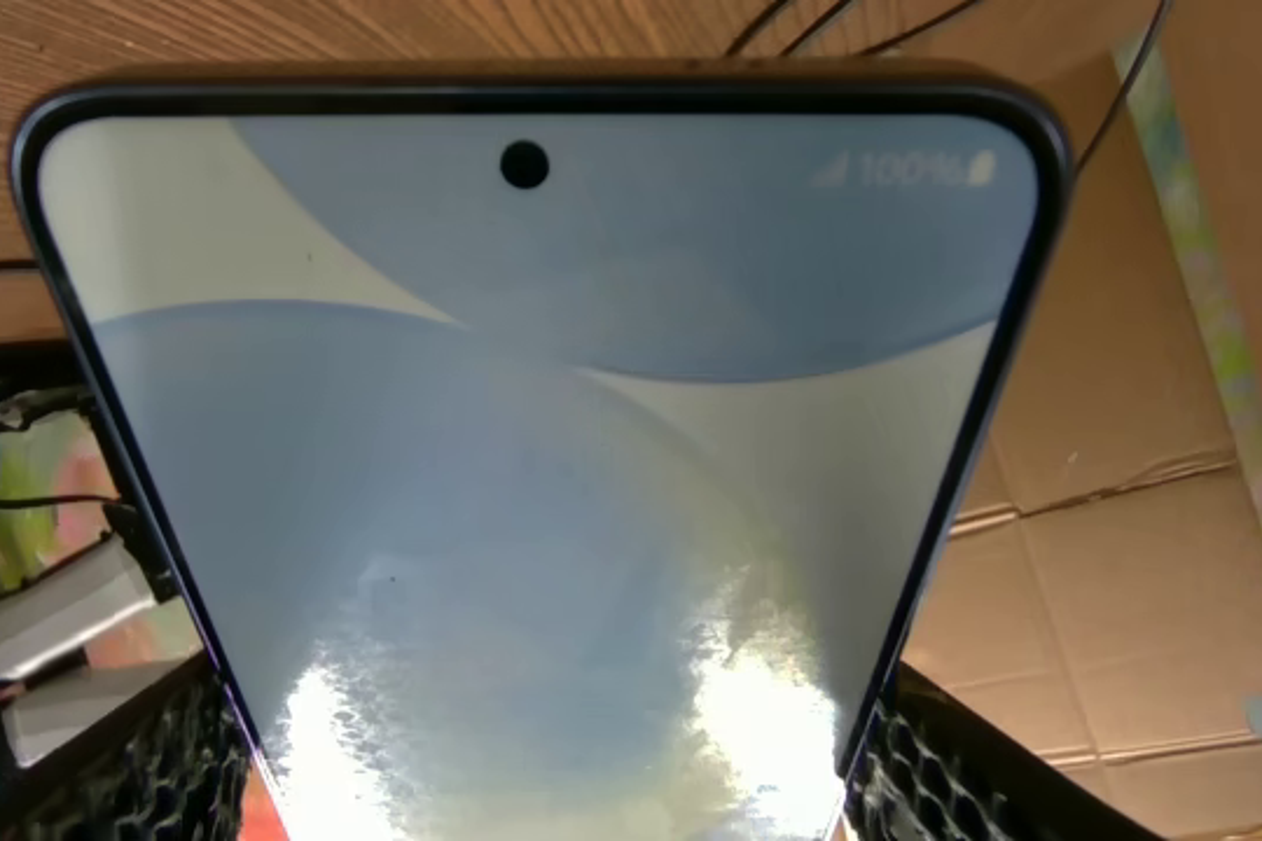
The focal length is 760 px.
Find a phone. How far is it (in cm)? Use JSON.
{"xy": [545, 330], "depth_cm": 6.3}
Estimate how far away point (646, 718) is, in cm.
8.9
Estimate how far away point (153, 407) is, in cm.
6.8
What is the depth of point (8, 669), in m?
0.57
